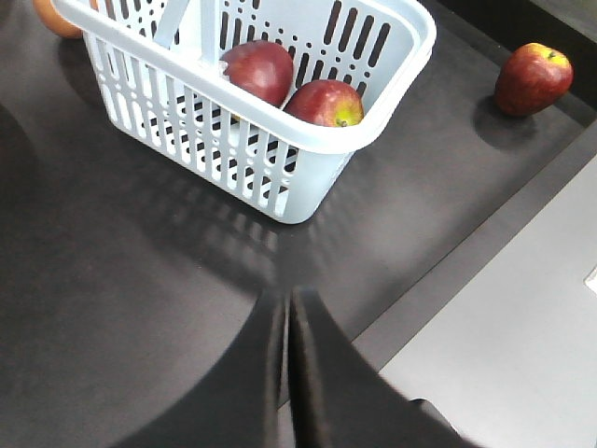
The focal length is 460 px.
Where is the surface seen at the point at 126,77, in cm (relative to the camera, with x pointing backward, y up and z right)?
(-36.6, 10.3, -13.3)

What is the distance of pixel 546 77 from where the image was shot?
0.498 m

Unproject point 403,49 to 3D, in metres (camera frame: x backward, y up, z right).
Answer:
(-0.393, 0.135, 0.094)

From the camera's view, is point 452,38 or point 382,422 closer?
point 382,422

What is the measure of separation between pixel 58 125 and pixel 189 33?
166 millimetres

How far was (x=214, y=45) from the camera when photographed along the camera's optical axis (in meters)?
0.408

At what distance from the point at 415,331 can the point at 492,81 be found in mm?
411

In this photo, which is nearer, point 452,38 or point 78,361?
point 78,361

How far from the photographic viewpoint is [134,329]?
1.127 feet

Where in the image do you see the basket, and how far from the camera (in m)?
(281,178), 0.357 m

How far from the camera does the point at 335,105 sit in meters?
0.412

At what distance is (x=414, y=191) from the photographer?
46.7 cm

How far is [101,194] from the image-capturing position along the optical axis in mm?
404

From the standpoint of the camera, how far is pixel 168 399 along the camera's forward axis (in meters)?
0.321

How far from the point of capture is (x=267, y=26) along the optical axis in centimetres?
46.5

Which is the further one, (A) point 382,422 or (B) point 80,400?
(B) point 80,400

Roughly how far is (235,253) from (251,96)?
0.152 meters

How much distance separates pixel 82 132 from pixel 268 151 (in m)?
0.199
